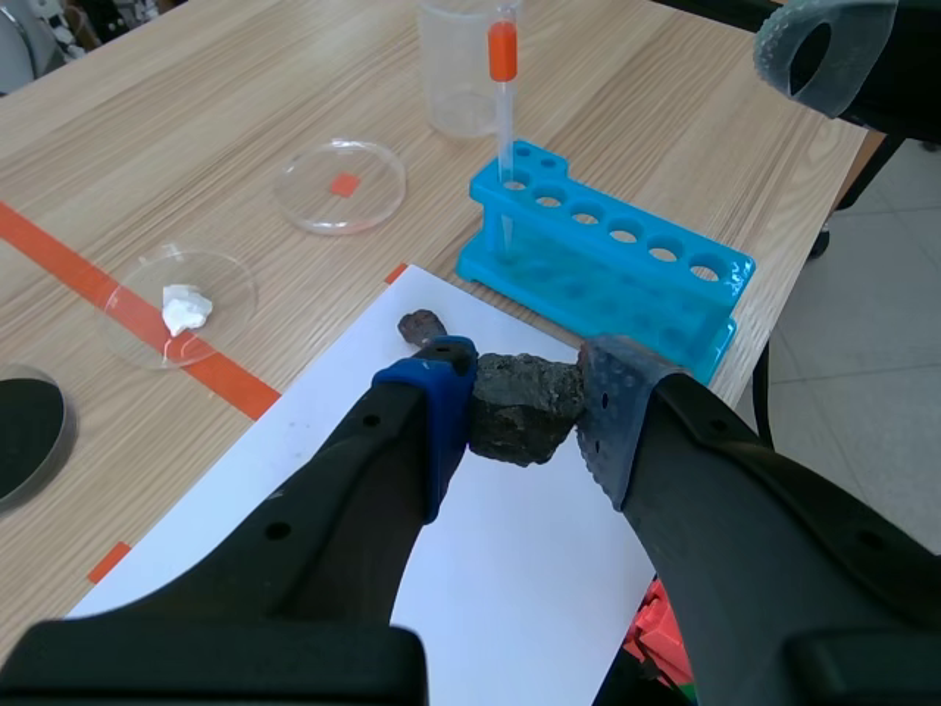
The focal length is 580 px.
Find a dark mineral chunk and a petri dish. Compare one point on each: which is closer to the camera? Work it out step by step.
Dark mineral chunk: at (527, 400), depth ≈ 13.7 cm
Petri dish: at (341, 187), depth ≈ 40.6 cm
Depths: 13.7 < 40.6
Answer: dark mineral chunk
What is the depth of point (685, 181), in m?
0.417
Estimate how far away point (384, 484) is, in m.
0.097
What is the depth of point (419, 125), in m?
0.449
